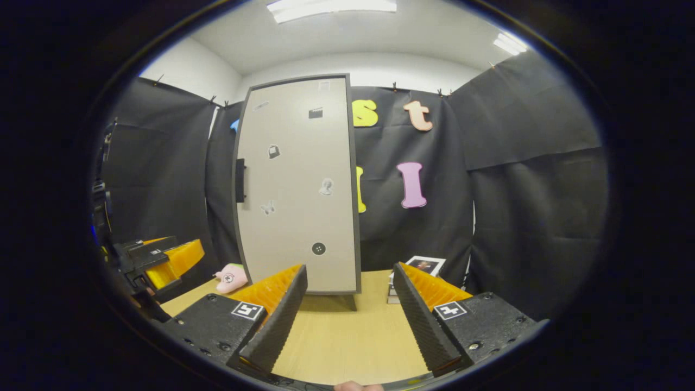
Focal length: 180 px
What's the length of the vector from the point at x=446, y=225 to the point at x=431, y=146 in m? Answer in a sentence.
The point at x=446, y=225 and the point at x=431, y=146 sit about 0.589 m from each other.
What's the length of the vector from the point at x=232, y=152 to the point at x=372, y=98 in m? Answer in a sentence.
The point at x=232, y=152 and the point at x=372, y=98 sit about 1.081 m from each other.
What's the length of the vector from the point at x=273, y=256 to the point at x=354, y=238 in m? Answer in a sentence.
The point at x=273, y=256 and the point at x=354, y=238 sit about 0.263 m from each other.
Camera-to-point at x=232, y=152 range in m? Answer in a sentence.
Looking through the camera, the point at x=232, y=152 is about 0.960 m away.
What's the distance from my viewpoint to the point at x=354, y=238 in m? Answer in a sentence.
From the lens, the point at x=354, y=238 is about 0.472 m away.
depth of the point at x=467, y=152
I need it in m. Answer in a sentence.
The point at x=467, y=152 sits 0.842 m from the camera.
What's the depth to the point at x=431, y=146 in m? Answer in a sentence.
The point at x=431, y=146 lies at roughly 0.990 m from the camera.
